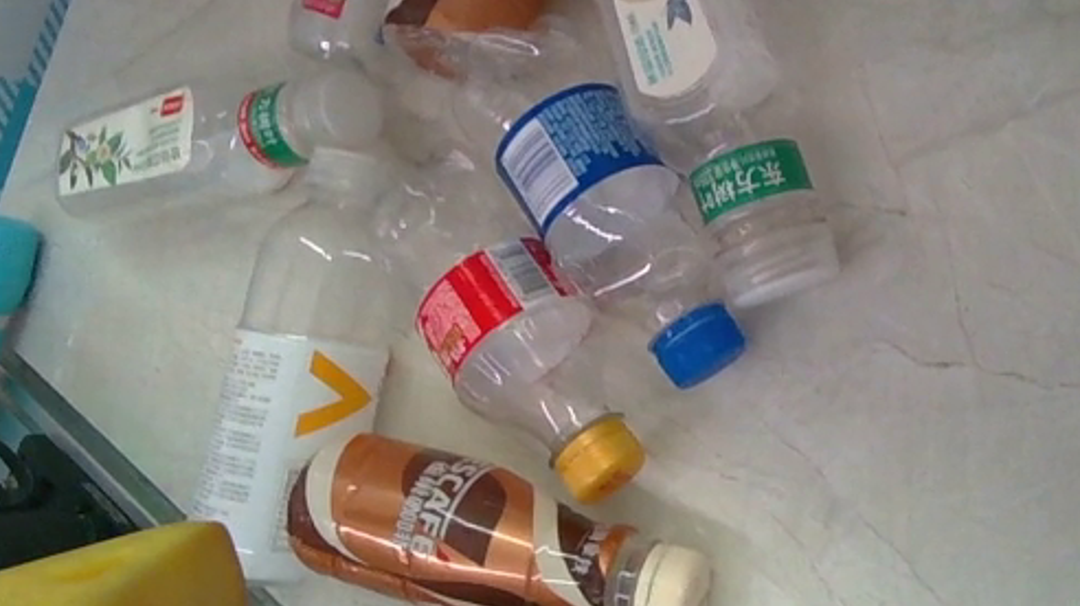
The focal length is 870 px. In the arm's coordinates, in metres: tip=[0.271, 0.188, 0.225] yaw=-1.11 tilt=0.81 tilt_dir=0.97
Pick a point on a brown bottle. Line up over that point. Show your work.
Brown bottle: pixel (457, 534)
Where the gripper would land: (967, 477)
Offset right in the picture ≈ -0.169 m
Offset up in the picture ≈ -0.021 m
Picture right, in the arm's axes = (cos(yaw), sin(yaw)) = (cos(-1.11), sin(-1.11)) = (0.445, -0.896)
Picture up, in the arm's axes = (-sin(yaw), cos(yaw)) = (0.896, 0.445)
Move = offset right * picture right + offset up * picture up = -0.169 * (0.445, -0.896) + (-0.021) * (0.896, 0.445) = (-0.094, 0.142) m
Target = tip + move = (0.271, 0.188) + (-0.094, 0.142) = (0.177, 0.330) m
Distance to move = sqrt((-0.094)^2 + 0.142^2) = 0.170 m
Lined up to begin with (within 0.02 m)? 0.170 >= 0.02, so no
